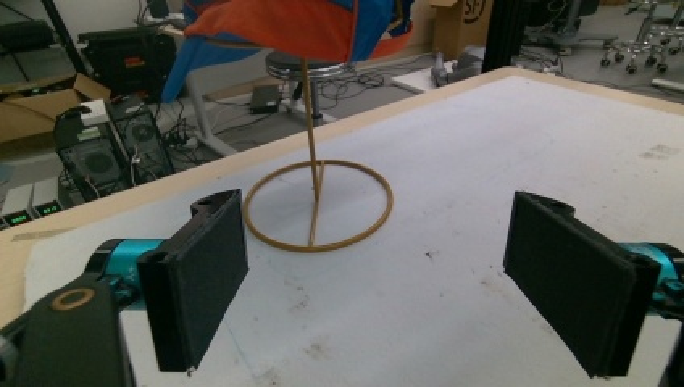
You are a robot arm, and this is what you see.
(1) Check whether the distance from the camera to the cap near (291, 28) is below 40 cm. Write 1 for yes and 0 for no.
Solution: 1
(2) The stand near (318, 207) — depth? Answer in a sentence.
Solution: It's 37.8 cm away.
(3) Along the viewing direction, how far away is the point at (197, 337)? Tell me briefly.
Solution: Roughly 7.2 cm.
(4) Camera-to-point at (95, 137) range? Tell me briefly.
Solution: Close to 126.9 cm.
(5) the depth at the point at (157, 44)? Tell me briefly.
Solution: Roughly 235.3 cm.
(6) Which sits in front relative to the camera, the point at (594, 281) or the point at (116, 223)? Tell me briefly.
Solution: The point at (594, 281), it seems.
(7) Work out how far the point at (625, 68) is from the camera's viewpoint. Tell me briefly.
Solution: 295.9 cm.
